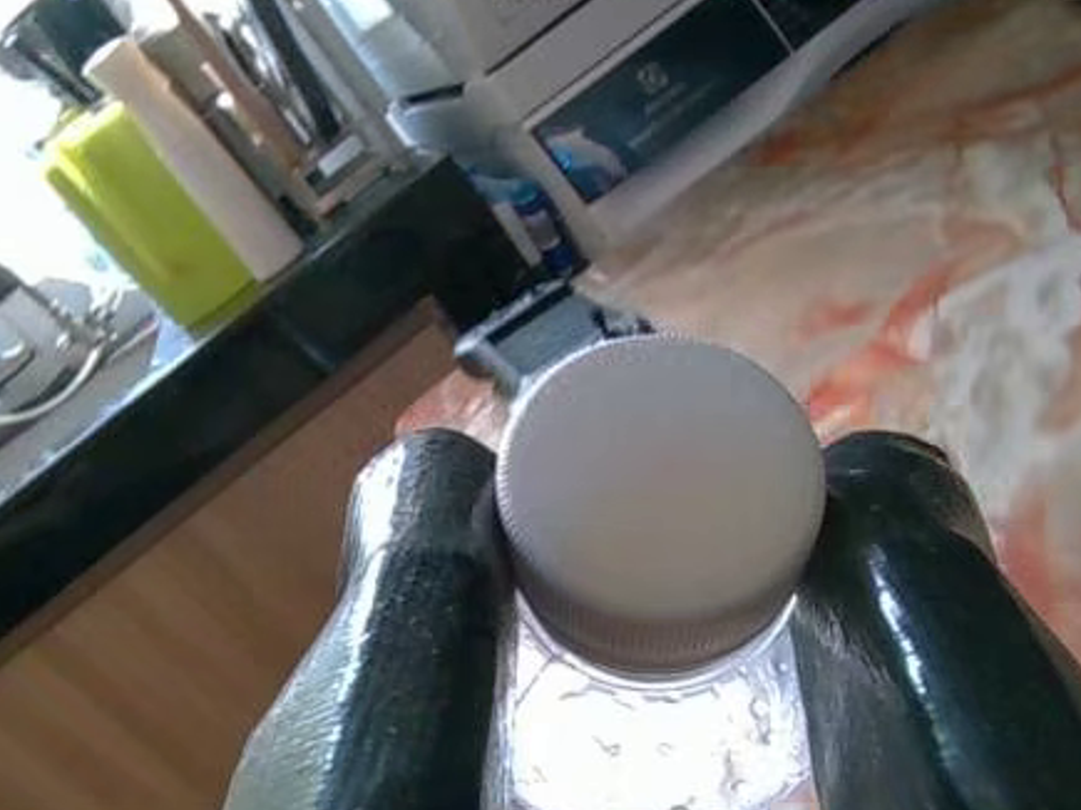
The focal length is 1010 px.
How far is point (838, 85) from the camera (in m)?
0.770
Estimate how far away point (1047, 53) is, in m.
0.592
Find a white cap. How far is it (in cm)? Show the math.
Location: (657, 480)
Edge pixels: (622, 338), (706, 663)
Apparent span = √((706 − 622)² + (663 − 338)²) = 336 px
Real span ≈ 2.9 cm
Depth = focal length × real span / apparent span = 1010 × 2.9 / 336 = 8.7 cm
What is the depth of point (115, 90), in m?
0.877
